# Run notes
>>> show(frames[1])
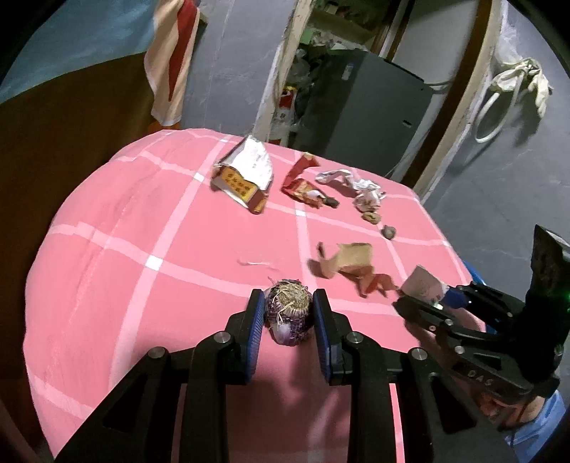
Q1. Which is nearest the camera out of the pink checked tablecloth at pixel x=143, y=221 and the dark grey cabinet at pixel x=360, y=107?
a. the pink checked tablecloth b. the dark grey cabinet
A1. a

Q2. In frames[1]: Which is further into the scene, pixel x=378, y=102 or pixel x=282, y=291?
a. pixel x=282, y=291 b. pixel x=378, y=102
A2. b

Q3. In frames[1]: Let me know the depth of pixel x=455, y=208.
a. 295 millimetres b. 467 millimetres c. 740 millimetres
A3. c

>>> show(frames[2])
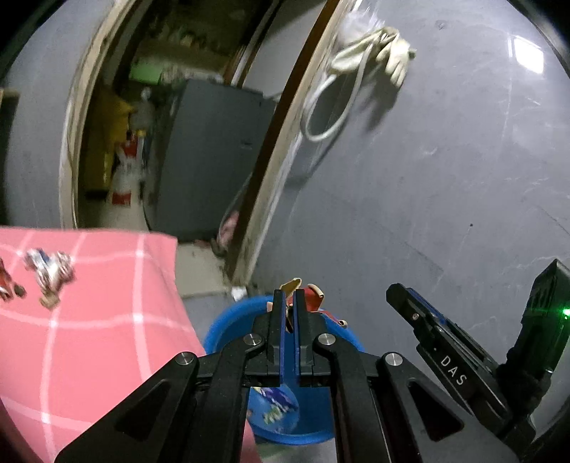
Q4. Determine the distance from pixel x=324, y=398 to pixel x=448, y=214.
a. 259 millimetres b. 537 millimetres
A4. b

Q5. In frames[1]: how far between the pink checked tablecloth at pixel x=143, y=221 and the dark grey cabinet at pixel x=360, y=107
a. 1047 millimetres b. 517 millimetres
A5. a

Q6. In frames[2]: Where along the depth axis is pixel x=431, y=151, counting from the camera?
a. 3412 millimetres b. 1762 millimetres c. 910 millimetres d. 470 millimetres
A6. d

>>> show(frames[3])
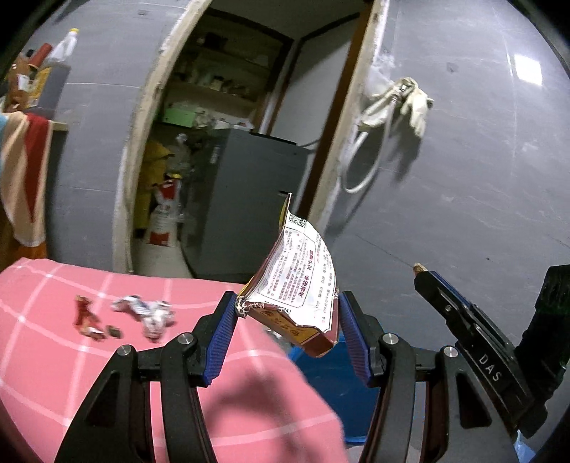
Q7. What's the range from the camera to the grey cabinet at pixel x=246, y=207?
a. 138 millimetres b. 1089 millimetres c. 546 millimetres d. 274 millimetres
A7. b

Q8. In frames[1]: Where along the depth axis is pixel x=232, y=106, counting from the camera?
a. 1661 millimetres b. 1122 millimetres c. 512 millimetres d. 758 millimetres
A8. c

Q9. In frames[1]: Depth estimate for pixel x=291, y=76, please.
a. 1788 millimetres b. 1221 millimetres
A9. b

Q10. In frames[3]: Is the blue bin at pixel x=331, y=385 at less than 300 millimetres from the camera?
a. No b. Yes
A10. a

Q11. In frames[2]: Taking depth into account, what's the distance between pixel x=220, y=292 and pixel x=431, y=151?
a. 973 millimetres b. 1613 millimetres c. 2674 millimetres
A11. a

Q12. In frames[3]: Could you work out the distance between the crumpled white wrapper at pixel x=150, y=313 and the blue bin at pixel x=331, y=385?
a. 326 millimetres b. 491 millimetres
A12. b

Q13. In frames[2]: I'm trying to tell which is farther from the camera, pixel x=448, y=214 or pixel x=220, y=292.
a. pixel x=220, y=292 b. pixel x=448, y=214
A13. a

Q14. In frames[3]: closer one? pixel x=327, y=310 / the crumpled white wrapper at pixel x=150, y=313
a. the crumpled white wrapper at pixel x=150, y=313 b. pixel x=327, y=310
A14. b

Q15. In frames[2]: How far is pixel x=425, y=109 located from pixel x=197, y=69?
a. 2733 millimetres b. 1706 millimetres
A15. b

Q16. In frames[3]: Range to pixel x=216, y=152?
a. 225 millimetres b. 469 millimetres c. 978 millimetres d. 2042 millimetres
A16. c

